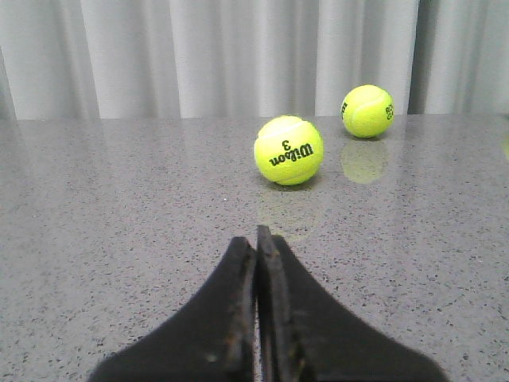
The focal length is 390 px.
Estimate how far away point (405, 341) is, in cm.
20.9
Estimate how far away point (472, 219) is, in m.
0.321
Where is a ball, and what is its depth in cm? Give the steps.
Pixel: (289, 145)
Endpoints: (288, 115), (288, 185)
Apparent size = 185 - 115 = 70 px
Actual size ~ 6.9 cm
Distance = focal length * actual size / apparent size = 390 * 6.9 / 70 = 38.4 cm
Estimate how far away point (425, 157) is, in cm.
46.0
